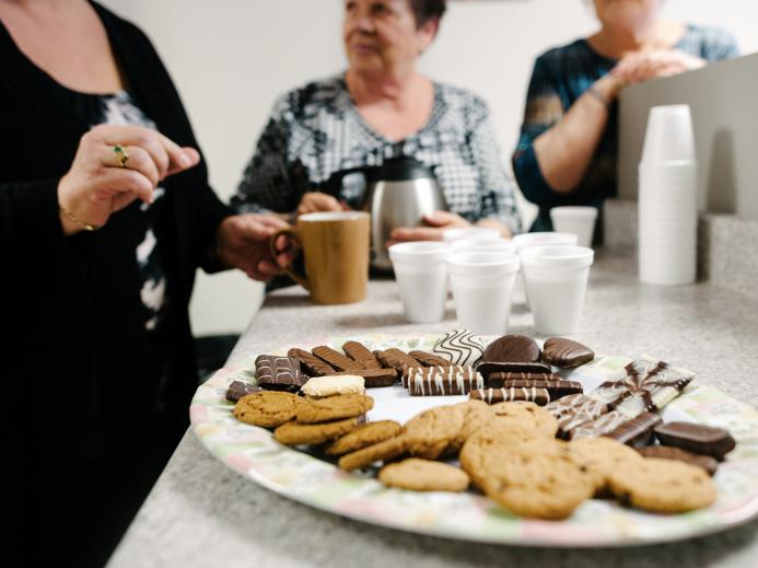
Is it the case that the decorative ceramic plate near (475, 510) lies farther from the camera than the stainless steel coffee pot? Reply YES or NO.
NO
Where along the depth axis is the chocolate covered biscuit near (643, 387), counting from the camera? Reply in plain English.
The depth at the chocolate covered biscuit near (643, 387) is 62.2 centimetres.
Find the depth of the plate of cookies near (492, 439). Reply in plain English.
Measured from the camera, the plate of cookies near (492, 439) is 54.6 centimetres away.
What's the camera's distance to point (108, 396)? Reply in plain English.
The depth of point (108, 396) is 98.4 centimetres.
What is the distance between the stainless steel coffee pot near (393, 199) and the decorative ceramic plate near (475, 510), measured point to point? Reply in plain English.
Between the stainless steel coffee pot near (393, 199) and the decorative ceramic plate near (475, 510), the distance is 60.4 centimetres.
